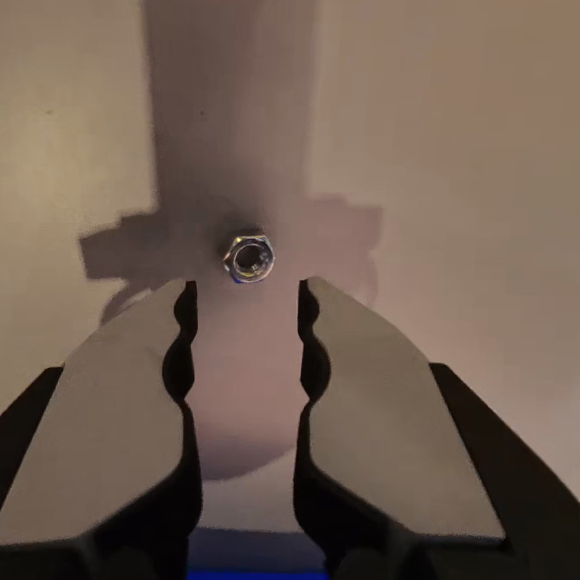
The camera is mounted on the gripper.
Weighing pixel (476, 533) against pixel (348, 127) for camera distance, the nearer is pixel (476, 533).
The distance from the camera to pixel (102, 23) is 12 centimeters.
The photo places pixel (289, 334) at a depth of 18 centimeters.
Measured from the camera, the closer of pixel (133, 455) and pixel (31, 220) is pixel (133, 455).
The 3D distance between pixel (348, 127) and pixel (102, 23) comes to 8 centimeters.
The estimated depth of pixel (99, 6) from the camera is 12 centimeters.
